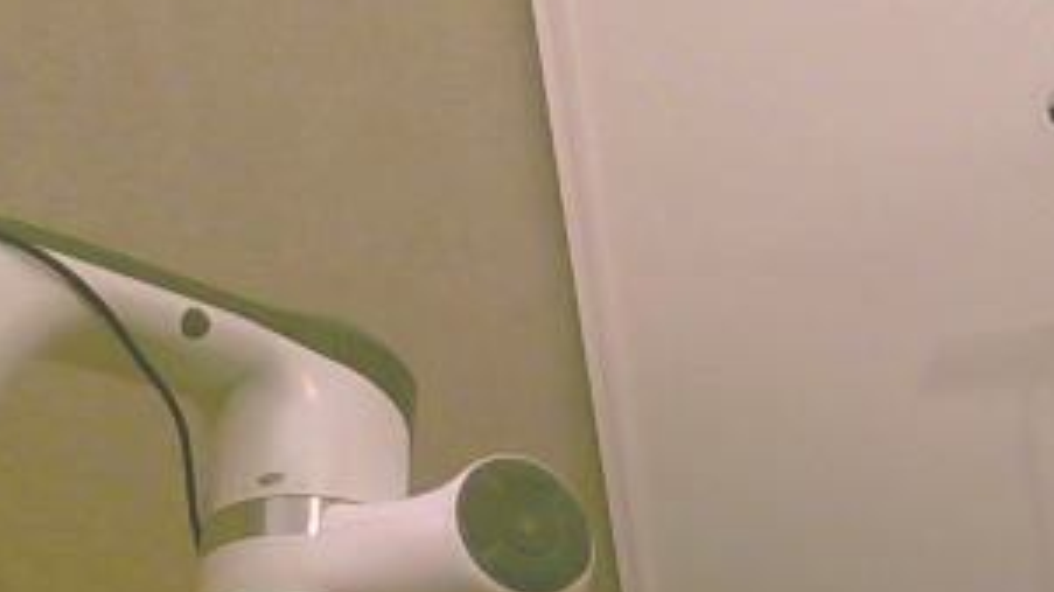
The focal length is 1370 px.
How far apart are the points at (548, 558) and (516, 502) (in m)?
0.03
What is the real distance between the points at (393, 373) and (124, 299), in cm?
13.5
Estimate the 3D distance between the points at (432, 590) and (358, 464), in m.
0.07
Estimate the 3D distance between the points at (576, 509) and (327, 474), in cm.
11.4
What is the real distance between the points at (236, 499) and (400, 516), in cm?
7.7
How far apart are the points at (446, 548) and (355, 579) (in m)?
0.04
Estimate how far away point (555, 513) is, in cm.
62.7
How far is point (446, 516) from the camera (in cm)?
60.5
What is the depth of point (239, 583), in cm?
59.6
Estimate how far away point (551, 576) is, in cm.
61.3
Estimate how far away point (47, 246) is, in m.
0.55
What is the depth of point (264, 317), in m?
0.63
